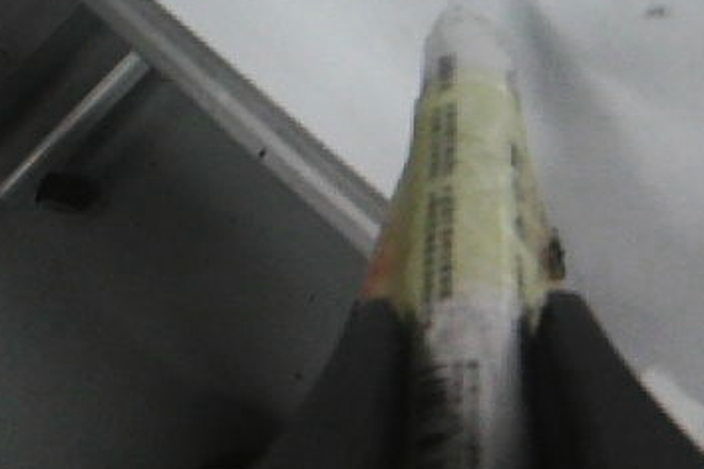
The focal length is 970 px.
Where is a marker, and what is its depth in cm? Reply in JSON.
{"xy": [460, 259], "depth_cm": 11.8}
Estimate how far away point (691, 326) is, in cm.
21.2
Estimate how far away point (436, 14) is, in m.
0.23
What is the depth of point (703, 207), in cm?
20.0
